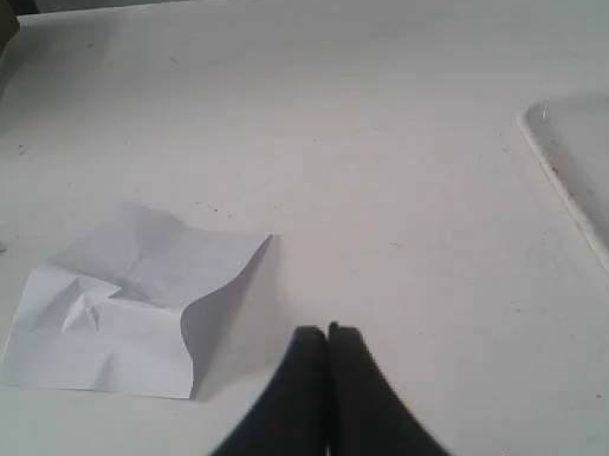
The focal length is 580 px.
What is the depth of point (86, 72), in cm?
55.9
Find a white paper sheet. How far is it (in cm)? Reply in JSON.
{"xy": [121, 313], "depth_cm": 29.7}
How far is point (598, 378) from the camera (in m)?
0.273
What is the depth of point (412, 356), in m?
0.290
